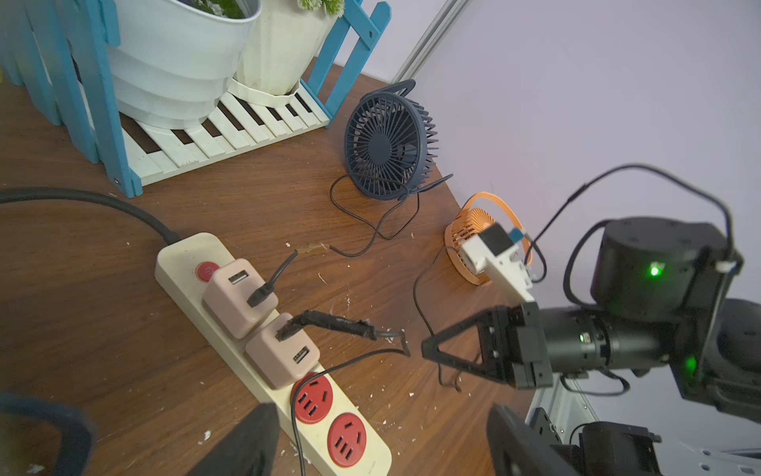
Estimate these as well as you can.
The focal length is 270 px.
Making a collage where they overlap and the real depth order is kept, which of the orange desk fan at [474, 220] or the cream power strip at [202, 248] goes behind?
the orange desk fan
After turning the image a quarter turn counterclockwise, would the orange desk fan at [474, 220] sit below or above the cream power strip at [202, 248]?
above
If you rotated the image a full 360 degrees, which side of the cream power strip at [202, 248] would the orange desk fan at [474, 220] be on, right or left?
right
